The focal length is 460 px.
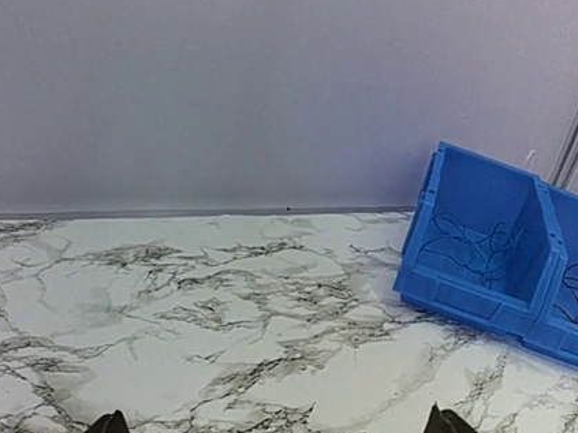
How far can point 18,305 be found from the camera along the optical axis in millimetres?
372

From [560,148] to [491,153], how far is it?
192mm

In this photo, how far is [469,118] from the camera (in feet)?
2.11

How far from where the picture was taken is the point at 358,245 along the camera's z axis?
56.2 centimetres

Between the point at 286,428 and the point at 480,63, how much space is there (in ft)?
1.76

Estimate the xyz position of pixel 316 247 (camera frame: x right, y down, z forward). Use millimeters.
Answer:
(32, 37, 542)

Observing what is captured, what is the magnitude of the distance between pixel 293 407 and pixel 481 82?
0.52 m

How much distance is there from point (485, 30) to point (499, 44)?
3.6cm

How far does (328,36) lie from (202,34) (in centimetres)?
14.6

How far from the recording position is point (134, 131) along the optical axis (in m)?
0.50

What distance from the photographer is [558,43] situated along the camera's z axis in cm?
61.9

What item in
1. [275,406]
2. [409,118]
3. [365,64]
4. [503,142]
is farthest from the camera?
[503,142]

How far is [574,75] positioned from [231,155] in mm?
602

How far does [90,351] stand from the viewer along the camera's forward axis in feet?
1.16

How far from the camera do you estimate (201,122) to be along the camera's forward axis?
1.697 ft

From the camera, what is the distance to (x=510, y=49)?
0.60 metres

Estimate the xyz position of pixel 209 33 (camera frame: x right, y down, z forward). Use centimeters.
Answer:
(-8.4, -19.5, 46.1)

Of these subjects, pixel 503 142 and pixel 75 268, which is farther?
pixel 503 142

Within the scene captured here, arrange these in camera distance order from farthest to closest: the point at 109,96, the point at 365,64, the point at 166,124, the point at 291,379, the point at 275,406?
the point at 365,64, the point at 166,124, the point at 109,96, the point at 291,379, the point at 275,406

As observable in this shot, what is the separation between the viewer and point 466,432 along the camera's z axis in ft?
0.27

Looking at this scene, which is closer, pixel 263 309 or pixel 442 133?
pixel 263 309

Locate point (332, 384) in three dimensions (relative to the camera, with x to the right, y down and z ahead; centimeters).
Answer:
(3.8, 14.4, 37.8)

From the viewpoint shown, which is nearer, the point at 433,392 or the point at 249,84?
the point at 433,392
